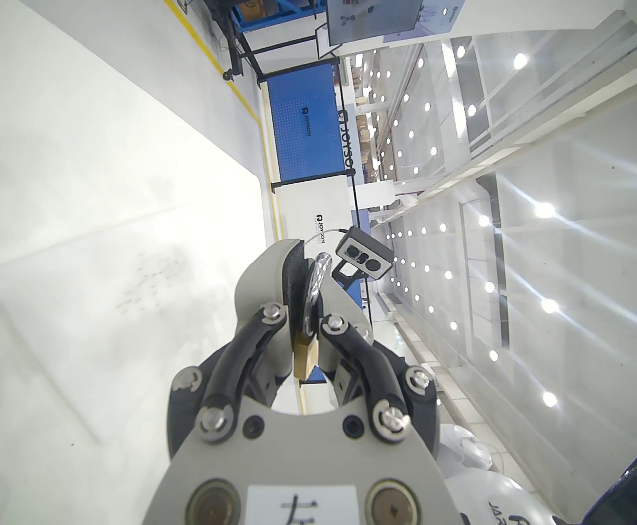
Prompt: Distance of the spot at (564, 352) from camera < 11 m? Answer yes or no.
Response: yes

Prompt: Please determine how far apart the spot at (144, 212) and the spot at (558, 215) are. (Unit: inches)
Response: approx. 290.1 in

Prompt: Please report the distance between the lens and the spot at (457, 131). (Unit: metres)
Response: approx. 6.627 m

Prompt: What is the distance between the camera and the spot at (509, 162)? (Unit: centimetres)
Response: approx. 582.5 cm

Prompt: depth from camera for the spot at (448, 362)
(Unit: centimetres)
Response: approx. 838.9 cm

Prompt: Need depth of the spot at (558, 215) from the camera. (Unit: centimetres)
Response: approx. 488.5 cm

